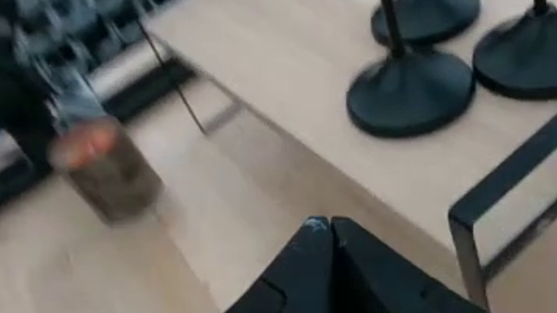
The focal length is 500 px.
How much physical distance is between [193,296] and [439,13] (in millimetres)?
293

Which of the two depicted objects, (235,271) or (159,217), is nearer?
(235,271)

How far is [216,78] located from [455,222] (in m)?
0.232

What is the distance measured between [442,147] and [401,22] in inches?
3.95

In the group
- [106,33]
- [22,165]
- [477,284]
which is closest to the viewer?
[477,284]

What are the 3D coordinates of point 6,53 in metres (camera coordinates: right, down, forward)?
(-0.247, -0.094, 0.448)

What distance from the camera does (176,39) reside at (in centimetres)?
43.4

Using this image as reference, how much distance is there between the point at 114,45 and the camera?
2260 millimetres

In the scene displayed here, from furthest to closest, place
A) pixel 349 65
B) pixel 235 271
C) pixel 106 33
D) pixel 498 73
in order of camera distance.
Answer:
1. pixel 106 33
2. pixel 235 271
3. pixel 349 65
4. pixel 498 73

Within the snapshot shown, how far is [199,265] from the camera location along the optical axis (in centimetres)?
44.2

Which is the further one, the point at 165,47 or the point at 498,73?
the point at 165,47

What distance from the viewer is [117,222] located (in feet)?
1.703

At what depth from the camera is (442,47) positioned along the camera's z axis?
297mm

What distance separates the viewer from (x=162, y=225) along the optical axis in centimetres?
49.6

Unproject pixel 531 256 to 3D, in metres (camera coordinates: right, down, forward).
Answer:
(0.175, 0.069, 0.343)

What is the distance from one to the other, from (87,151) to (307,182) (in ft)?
0.698

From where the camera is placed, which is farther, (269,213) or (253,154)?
(253,154)

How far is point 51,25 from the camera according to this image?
2096mm

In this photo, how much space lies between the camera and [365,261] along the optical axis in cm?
7.9

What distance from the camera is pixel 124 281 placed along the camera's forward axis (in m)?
0.462

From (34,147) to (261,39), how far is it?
0.373 meters

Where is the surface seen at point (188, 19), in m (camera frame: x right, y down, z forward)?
(-0.082, -0.126, 0.454)

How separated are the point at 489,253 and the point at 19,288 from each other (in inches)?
18.60
